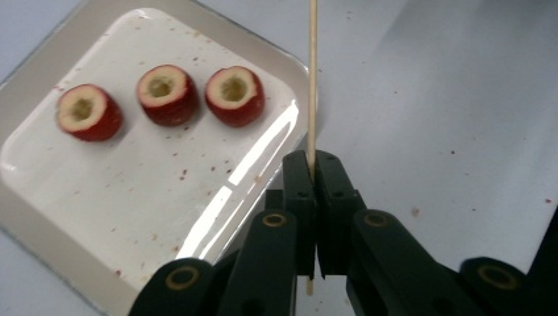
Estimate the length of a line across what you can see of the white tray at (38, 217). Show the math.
Actual size ≈ 15.0 cm
Edge pixels: (38, 256), (234, 25)
Size in the image = √((234 − 38)² + (256 − 25)²) = 303 px
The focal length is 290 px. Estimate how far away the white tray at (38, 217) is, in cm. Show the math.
Depth = focal length × actual size ÷ size in the image = 290 × 15.0 ÷ 303 = 14.4 cm
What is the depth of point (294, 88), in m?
0.160
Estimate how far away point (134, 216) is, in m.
0.148
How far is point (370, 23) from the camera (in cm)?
17.5
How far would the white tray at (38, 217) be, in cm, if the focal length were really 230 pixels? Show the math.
Depth = focal length × actual size ÷ size in the image = 230 × 15.0 ÷ 303 = 11.4 cm
